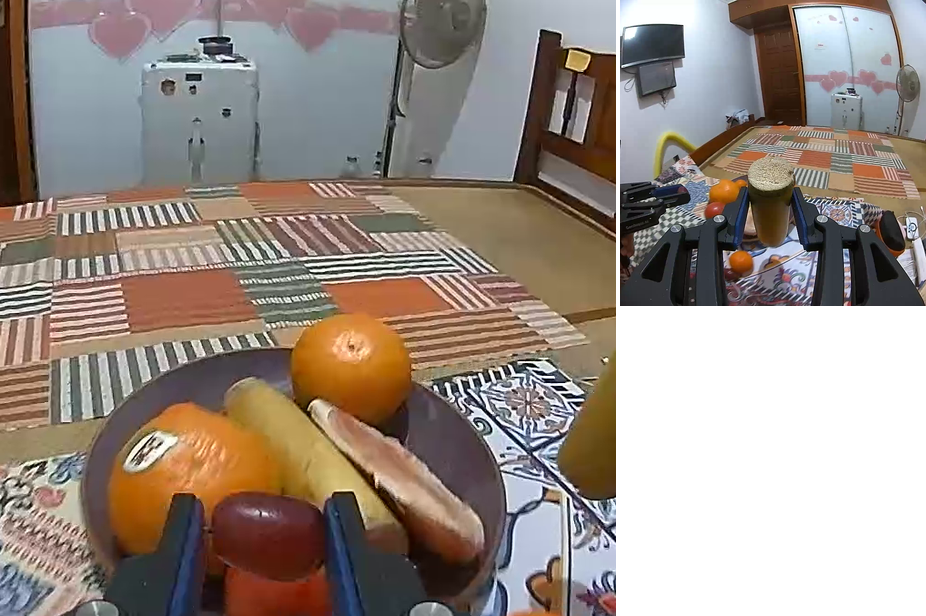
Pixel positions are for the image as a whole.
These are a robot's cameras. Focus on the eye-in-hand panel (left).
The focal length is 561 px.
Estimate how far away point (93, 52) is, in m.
1.694
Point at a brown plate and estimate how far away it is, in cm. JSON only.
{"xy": [459, 419], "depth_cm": 28.6}
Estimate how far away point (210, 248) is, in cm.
97.6
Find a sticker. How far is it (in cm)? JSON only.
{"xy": [152, 450], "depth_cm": 19.8}
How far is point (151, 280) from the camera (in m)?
0.860
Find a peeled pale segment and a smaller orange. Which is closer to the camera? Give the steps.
Peeled pale segment: at (404, 483), depth ≈ 22.0 cm
Smaller orange: at (351, 370), depth ≈ 27.3 cm
Compare the depths: 22.0 < 27.3
Answer: peeled pale segment
